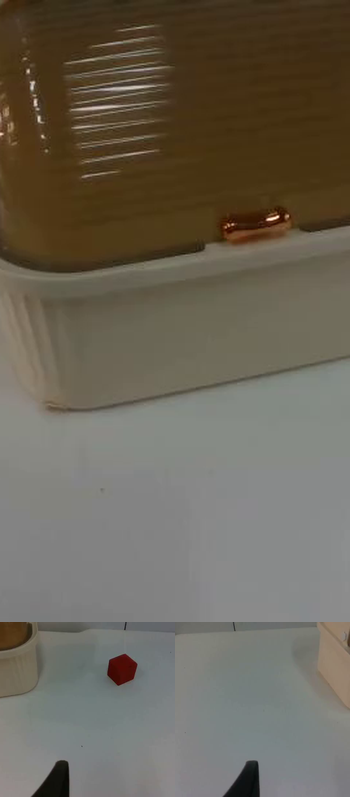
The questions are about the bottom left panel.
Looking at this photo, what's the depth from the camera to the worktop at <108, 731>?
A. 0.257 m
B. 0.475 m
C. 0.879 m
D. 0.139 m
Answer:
B
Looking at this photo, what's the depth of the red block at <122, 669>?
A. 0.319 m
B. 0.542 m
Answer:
B
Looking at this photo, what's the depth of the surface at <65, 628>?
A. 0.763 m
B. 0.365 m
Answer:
A
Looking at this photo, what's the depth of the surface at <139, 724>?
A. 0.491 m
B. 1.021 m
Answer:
A
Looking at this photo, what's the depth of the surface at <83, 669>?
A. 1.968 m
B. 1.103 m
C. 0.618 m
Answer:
C
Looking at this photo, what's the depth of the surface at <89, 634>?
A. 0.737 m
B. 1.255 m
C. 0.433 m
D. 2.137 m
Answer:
A
